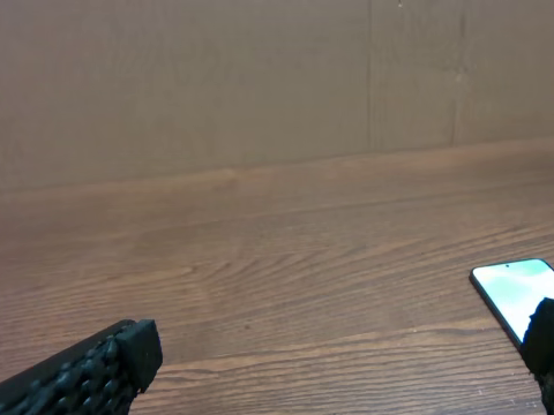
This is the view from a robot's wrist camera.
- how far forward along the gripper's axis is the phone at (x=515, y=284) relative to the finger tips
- Still 20 centimetres.
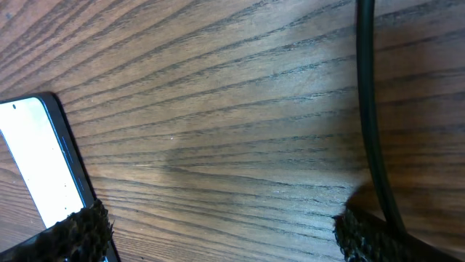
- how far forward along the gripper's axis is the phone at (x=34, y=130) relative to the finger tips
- Still 7 centimetres.
